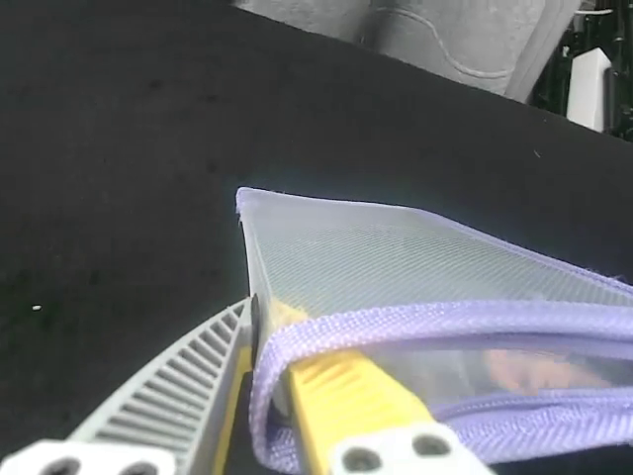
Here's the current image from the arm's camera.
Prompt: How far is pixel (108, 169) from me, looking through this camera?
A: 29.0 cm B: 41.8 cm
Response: A

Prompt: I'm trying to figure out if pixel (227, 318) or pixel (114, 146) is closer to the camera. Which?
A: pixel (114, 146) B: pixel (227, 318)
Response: B

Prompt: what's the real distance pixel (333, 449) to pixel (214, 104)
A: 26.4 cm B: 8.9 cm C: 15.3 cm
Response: A

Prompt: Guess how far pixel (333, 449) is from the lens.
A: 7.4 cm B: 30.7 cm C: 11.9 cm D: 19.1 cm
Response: A

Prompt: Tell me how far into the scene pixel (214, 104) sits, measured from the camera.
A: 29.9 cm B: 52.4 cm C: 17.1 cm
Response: A

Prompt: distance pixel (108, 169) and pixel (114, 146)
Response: 1.6 cm

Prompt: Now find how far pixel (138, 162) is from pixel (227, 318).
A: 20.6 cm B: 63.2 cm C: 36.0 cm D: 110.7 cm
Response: A

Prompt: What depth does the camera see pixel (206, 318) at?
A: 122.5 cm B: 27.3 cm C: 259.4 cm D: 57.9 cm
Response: B

